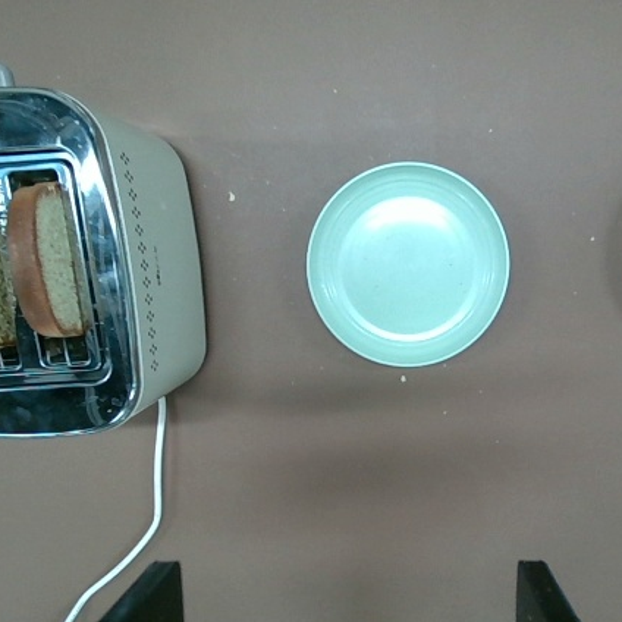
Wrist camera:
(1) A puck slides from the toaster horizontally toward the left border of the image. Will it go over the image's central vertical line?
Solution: no
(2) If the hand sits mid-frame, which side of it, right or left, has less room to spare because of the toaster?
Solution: left
